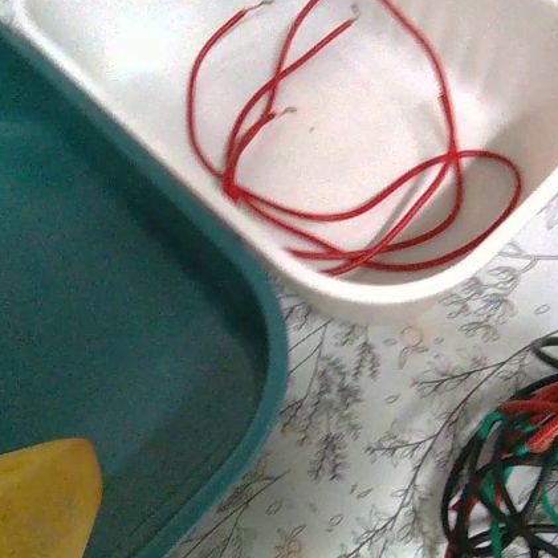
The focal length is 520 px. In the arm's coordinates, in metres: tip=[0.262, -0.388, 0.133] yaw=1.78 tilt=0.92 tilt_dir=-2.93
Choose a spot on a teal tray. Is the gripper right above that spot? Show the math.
Teal tray: pixel (90, 308)
Where the gripper would land: (354, 497)
Error right in the image ≈ -0.114 m
Error up in the image ≈ 0.076 m
Image right, in the arm's axes = (cos(yaw), sin(yaw)) = (cos(1.78), sin(1.78)) = (-0.208, 0.978)
Image up, in the arm's axes = (-sin(yaw), cos(yaw)) = (-0.978, -0.208)
Move = error right × image right + error up × image up = -0.114 × (-0.208, 0.978) + 0.076 × (-0.978, -0.208) = (-0.051, -0.127) m
Target = tip + move = (0.262, -0.388) + (-0.051, -0.127) = (0.211, -0.515) m
Length of the move = √((-0.051)² + (-0.127)²) = 0.137 m
Lined up (within 0.02 m)? 0.137 ≥ 0.02, so no
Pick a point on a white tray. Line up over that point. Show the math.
White tray: pixel (125, 20)
Where the gripper would land: (354, 497)
Error right in the image ≈ -0.120 m
Error up in the image ≈ 0.237 m
Image right, in the arm's axes = (cos(yaw), sin(yaw)) = (cos(1.78), sin(1.78)) = (-0.208, 0.978)
Image up, in the arm's axes = (-sin(yaw), cos(yaw)) = (-0.978, -0.208)
Move = error right × image right + error up × image up = -0.120 × (-0.208, 0.978) + 0.237 × (-0.978, -0.208) = (-0.207, -0.167) m
Target = tip + move = (0.262, -0.388) + (-0.207, -0.167) = (0.055, -0.555) m
Length of the move = √((-0.207)² + (-0.167)²) = 0.266 m
Already lined up (within 0.02 m)? 0.266 ≥ 0.02, so no
